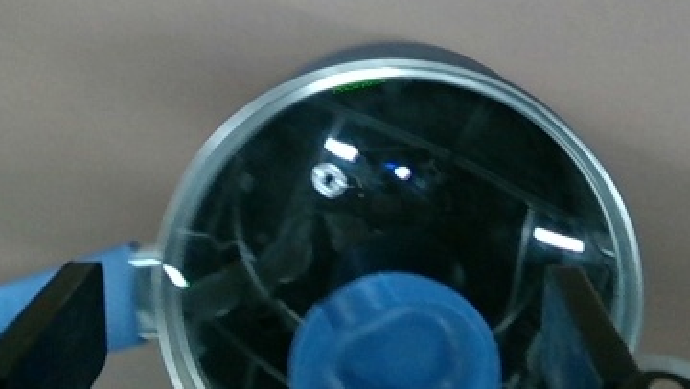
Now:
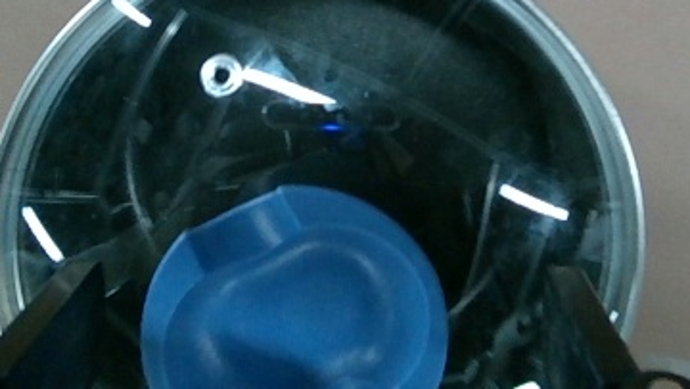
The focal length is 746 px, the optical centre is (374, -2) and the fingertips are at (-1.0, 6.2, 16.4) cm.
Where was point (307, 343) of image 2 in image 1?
[402, 377]
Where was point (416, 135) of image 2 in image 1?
[466, 186]
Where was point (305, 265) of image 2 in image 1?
[401, 323]
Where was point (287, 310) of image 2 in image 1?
[388, 355]
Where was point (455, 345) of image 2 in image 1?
[502, 365]
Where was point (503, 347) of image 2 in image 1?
[535, 358]
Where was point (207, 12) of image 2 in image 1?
[310, 114]
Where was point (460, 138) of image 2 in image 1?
[500, 187]
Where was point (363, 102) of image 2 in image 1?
[427, 167]
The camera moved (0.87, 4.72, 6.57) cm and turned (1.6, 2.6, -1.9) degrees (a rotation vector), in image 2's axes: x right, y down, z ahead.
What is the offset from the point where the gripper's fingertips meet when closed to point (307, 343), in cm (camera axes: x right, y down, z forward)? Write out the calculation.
In image 1: (402, 377)
Lens distortion: small
With the camera's turn undone = (402, 377) rotated by (-1.6, -2.6, 1.9) degrees = (355, 404)
Parallax in y = 404 - 343 = 61 px
Pixels from centre = 404 - (-2) = 406 px
Depth = (focal length · move down - pixels from centre · move ahead) / parallax = (746 · 4.72 - 406 · 6.57) / 61 = (3521.12 - 2667.42) / 61 = 853.7 / 61 = 14.0 cm
Right of the camera = (x - centre x) · depth / focal length = (307 - 374) · 14.0 / 746 = -1.3 cm
Down from the camera = (y - centre y) · depth / focal length = (343 - (-2)) · 14.0 / 746 = 6.5 cm
Offset = (right, down, depth) - fingertips = (-1.3, 6.5, 14.0) - (-1.0, 6.2, 16.4) = (-0.3, 0.3, -2.4) cm
Would closing now pinch that exact spot? maybe
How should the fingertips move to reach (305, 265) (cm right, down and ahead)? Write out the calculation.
In image 1: (401, 323)
Lens distortion: small
With the camera's turn undone = (401, 323) rotated by (-1.6, -2.6, 1.9) degrees = (356, 348)
Parallax in y = 348 - 265 = 83 px
Pixels from centre = 348 - (-2) = 350 px
Depth = (focal length · move down - pixels from centre · move ahead) / parallax = (746 · 4.72 - 350 · 6.57) / 83 = (3521.12 - 2299.5) / 83 = 1221.62 / 83 = 14.7 cm
Right of the camera = (x - centre x) · depth / focal length = (305 - 374) · 14.7 / 746 = -1.4 cm
Down from the camera = (y - centre y) · depth / focal length = (265 - (-2)) · 14.7 / 746 = 5.3 cm
Offset = (right, down, depth) - fingertips = (-1.4, 5.3, 14.7) - (-1.0, 6.2, 16.4) = (-0.4, -0.9, -1.7) cm
Would closing now pinch that exact spot? maybe
